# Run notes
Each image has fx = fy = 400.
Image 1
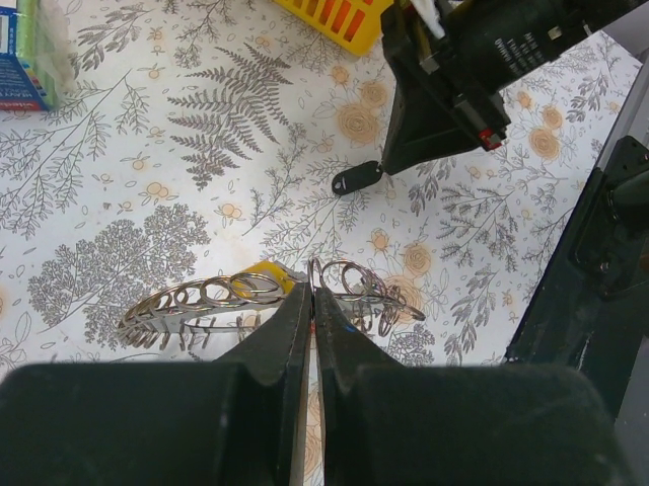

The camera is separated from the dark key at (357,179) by 355 mm.
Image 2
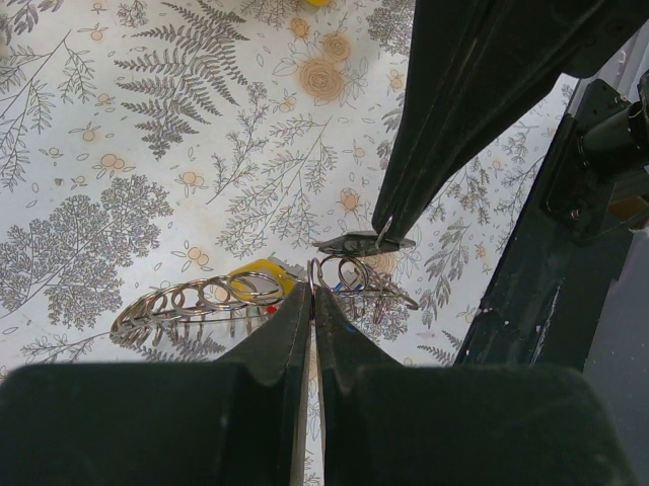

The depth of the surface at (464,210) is 378 mm.
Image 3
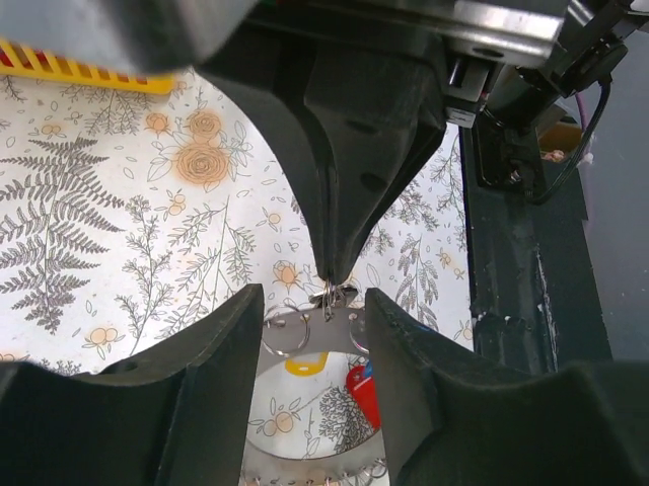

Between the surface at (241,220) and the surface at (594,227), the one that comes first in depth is the surface at (241,220).
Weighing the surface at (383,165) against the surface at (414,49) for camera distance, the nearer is the surface at (414,49).
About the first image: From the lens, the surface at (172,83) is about 346 mm away.
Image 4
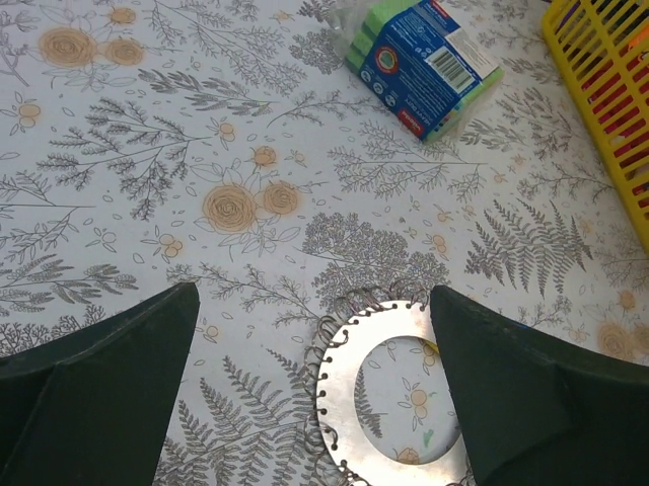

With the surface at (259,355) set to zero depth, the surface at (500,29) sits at 219 mm.
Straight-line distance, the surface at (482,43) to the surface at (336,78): 215 mm.
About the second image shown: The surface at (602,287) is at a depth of 404 mm.
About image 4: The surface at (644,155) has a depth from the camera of 403 mm.
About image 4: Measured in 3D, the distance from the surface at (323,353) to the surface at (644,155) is 391 mm.
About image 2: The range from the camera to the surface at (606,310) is 400 mm.
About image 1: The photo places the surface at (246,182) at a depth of 338 mm.
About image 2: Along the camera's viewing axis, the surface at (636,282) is 419 mm out.
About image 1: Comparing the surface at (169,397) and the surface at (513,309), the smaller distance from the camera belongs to the surface at (169,397).
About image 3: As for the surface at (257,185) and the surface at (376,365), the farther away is the surface at (257,185).
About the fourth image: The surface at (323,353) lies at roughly 281 mm from the camera.
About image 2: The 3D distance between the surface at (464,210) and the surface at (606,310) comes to 185 mm.
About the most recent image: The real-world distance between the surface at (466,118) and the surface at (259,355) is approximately 285 mm.
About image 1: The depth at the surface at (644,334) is 400 mm.
